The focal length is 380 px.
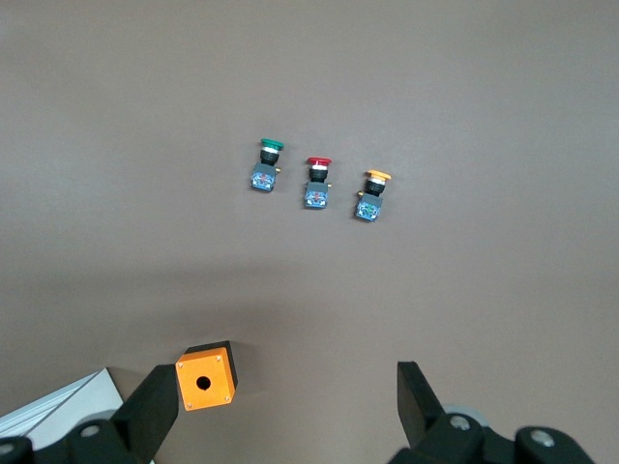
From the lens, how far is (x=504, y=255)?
0.619 m

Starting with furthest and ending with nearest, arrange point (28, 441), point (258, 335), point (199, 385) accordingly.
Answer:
point (258, 335)
point (199, 385)
point (28, 441)

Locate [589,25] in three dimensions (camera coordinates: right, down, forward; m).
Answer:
(0.442, -0.332, 0.592)

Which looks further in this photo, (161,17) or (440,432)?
(161,17)

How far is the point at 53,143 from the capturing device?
593mm

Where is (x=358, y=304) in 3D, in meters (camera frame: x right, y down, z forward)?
(0.077, 0.118, 0.621)

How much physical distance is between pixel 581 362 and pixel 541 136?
389mm

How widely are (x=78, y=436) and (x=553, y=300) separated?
707 mm

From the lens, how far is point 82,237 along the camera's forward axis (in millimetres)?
604

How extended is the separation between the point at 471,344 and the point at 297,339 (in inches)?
11.57

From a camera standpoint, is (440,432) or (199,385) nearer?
(440,432)

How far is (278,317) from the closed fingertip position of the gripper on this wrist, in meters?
0.465

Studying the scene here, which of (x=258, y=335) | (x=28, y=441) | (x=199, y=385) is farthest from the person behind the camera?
(x=258, y=335)

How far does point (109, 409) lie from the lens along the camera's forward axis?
1.896ft

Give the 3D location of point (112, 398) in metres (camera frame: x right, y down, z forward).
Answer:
(-0.321, 0.267, 0.598)

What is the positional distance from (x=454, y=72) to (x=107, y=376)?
748 mm

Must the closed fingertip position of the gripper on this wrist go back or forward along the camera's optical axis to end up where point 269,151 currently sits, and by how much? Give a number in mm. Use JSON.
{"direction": "forward", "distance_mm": 410}

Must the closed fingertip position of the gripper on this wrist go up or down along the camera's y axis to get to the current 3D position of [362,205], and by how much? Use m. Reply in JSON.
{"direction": "up", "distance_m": 0.104}

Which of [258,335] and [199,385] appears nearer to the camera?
[199,385]

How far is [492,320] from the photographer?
0.626 meters

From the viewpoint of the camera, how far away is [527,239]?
0.617 m

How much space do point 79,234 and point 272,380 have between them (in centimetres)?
39.7

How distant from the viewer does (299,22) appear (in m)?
0.585

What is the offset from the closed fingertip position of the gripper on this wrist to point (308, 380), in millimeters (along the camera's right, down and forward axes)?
(4, 188, 465)

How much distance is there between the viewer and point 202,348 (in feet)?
2.001

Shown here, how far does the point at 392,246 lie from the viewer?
0.615 meters

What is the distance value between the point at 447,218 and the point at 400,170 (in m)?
0.111
